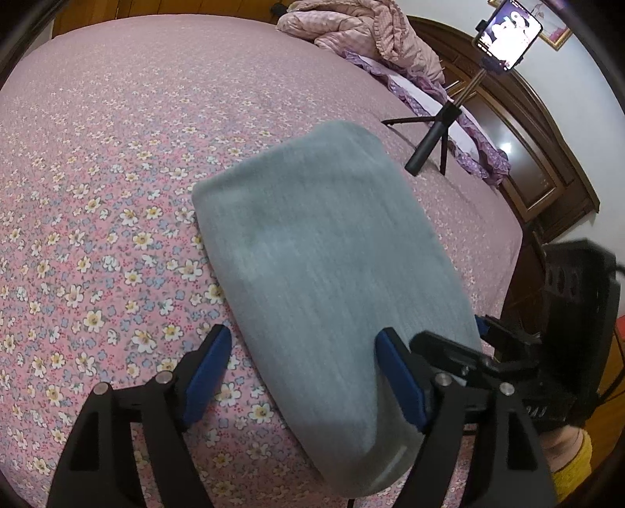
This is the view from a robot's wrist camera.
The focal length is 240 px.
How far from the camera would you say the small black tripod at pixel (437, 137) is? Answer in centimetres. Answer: 30
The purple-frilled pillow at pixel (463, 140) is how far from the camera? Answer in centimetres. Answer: 56
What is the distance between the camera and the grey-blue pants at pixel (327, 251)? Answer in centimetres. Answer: 12
